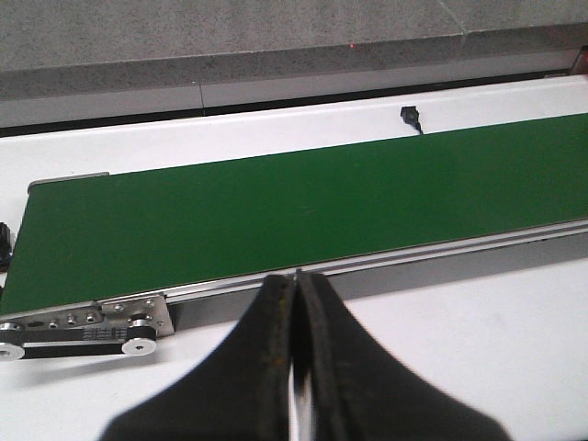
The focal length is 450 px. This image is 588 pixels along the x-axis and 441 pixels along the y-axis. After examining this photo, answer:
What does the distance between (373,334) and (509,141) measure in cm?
26.5

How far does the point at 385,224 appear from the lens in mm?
422

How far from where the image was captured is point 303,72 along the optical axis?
62.3 centimetres

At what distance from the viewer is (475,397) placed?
384 millimetres

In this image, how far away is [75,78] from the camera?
57.1cm

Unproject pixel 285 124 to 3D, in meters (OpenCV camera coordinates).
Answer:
(-0.013, -0.107, 0.635)

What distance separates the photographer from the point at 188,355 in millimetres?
407

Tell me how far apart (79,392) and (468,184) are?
16.00 inches

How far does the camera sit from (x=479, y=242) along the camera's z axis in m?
0.417

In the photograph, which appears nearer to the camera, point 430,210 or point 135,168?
point 430,210

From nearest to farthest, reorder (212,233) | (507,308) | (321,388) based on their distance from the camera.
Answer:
(321,388)
(212,233)
(507,308)

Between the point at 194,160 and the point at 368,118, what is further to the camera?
the point at 368,118

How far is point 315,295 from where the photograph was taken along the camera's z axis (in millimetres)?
105

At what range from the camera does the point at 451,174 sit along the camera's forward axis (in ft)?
1.542

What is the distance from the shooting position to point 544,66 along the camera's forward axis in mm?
710

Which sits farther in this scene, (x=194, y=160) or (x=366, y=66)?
(x=366, y=66)

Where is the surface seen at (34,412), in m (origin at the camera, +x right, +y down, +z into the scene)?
(-0.213, 0.173, 0.371)

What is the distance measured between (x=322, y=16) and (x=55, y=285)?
19.59 inches

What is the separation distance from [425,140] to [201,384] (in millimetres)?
477

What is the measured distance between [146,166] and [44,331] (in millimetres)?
264

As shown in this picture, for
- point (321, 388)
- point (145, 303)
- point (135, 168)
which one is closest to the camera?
point (321, 388)

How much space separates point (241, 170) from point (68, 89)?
11.06 inches

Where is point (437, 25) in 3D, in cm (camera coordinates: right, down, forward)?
(20.0, -24.5, 63.6)
